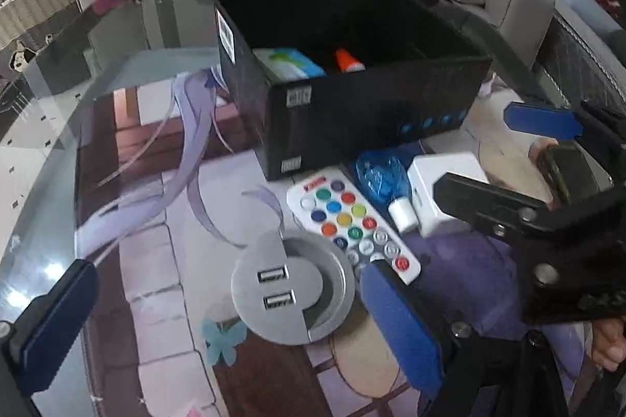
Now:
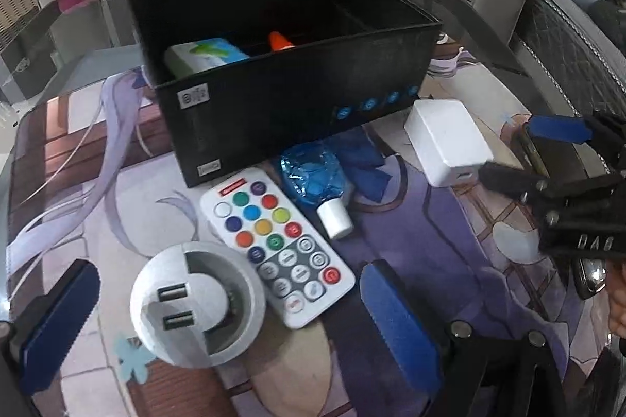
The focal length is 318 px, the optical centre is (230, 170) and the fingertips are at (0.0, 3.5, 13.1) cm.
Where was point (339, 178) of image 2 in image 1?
[405, 182]
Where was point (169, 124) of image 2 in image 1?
[265, 122]
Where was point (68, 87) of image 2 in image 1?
[119, 84]
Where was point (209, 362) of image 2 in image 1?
[306, 338]
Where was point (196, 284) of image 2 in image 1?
[294, 267]
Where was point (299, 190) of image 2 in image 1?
[373, 189]
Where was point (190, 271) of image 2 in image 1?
[287, 255]
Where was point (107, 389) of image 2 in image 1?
[192, 373]
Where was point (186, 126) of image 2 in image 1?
[287, 124]
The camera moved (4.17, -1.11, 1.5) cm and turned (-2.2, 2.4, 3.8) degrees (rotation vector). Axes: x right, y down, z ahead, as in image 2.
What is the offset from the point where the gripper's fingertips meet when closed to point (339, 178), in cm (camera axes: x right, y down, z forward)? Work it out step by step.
Match in image 1: (405, 182)
Lens distortion: too large to triangulate
Depth ≈ 16.6 cm
Right of the camera ≈ 5.9 cm
Down from the camera ≈ 0.4 cm
Offset = (right, down, depth) - fingertips = (5.9, 0.4, 16.6) - (0.0, 3.5, 13.1) = (5.9, -3.1, 3.5) cm
Would the fingertips close on that exact spot? no
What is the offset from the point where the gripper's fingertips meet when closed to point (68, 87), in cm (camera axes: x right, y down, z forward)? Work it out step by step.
Match in image 1: (119, 84)
Lens distortion: too large to triangulate
Depth ≈ 26.1 cm
Right of the camera ≈ -15.1 cm
Down from the camera ≈ -7.8 cm
Offset = (right, down, depth) - fingertips = (-15.1, -7.8, 26.1) - (0.0, 3.5, 13.1) = (-15.1, -11.3, 13.0) cm
Would the fingertips close on that exact spot? no
